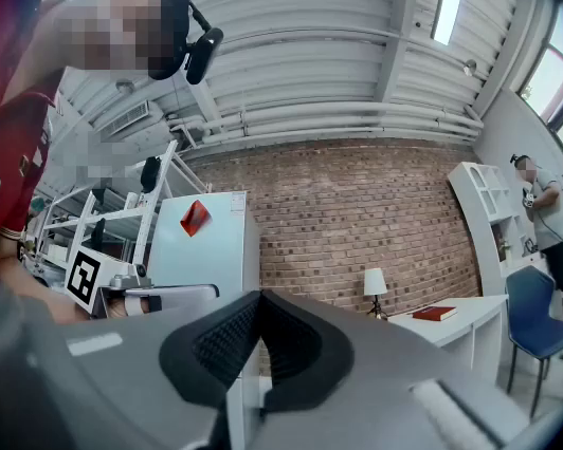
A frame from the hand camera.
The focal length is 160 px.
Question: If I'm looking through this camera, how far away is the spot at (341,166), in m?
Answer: 1.537 meters

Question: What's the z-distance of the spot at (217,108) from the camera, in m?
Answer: 1.515 meters

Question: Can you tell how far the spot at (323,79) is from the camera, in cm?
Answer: 132.2 centimeters

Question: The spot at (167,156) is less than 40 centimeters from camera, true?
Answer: No

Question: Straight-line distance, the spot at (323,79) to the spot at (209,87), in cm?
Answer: 123.7 centimeters

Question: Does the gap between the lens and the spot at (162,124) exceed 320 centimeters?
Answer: No

